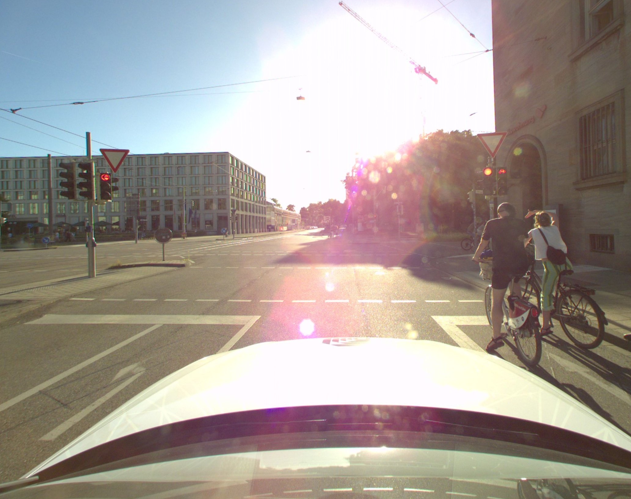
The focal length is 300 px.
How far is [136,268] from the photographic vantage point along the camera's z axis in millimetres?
11602

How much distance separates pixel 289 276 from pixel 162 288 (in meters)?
3.46

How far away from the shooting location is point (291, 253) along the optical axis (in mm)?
17345

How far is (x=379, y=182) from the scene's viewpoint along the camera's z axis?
1690 inches

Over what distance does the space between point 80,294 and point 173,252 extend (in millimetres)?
14151

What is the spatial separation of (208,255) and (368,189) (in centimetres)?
3227

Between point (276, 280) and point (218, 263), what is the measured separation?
17.4 feet

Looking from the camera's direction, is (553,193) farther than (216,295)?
Yes

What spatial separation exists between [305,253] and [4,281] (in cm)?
1156

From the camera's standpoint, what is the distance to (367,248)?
20073mm

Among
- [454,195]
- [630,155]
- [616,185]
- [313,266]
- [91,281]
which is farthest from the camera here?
[454,195]

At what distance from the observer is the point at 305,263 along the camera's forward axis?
42.0 ft

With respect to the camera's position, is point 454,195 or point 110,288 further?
point 454,195

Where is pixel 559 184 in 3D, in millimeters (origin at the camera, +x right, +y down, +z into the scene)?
(8474, -2205, 9365)

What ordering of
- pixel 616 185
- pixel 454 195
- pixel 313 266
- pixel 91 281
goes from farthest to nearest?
pixel 454 195 > pixel 313 266 > pixel 91 281 > pixel 616 185

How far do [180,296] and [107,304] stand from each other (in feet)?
4.37

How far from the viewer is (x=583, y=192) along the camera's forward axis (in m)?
8.37

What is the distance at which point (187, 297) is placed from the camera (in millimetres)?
7016

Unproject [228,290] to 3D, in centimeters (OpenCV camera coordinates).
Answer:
(-213, 97, 767)

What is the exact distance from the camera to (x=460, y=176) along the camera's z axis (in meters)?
39.6

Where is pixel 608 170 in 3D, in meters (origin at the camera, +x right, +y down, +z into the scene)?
(8.24, -2.17, 7.43)

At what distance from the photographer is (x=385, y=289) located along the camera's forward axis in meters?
7.35

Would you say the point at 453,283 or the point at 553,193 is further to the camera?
the point at 553,193
